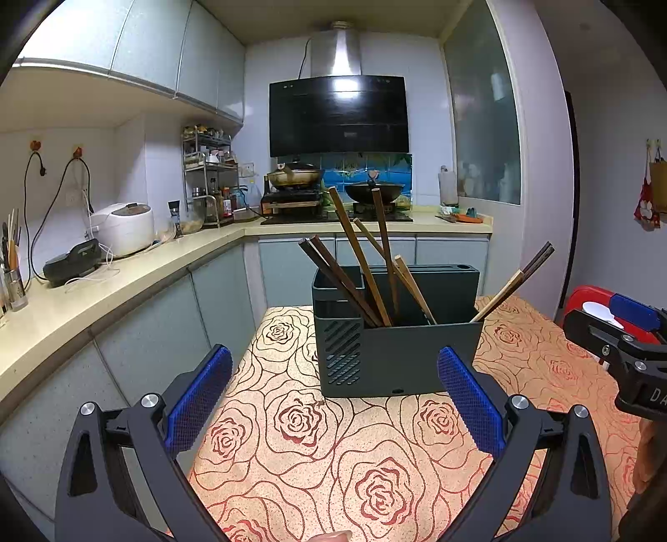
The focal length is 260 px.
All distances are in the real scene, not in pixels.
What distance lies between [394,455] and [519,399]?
22.6 cm

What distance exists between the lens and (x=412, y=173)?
1.508 metres

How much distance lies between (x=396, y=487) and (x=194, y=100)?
148.2cm

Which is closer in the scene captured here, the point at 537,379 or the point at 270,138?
the point at 537,379

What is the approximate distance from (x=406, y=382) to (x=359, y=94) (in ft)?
5.114

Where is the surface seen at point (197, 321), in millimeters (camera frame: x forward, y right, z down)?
(796, -467, 155)

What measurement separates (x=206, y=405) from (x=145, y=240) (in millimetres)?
1064

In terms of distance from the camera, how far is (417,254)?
1.127 m

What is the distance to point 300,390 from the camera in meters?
0.340

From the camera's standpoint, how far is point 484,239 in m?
1.068

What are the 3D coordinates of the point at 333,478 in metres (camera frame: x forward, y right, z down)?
(0.204, 0.001, 0.207)

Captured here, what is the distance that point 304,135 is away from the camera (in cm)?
138.2

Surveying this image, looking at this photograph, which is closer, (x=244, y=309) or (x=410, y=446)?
(x=410, y=446)

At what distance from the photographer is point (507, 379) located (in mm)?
307

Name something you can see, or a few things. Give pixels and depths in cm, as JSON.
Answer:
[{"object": "tabletop", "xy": [316, 458], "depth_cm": 23.0}]

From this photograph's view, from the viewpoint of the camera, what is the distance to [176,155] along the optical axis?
3.525 feet

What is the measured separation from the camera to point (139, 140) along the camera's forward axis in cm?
82.0

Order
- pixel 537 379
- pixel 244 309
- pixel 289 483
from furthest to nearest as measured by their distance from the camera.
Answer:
pixel 244 309 → pixel 537 379 → pixel 289 483
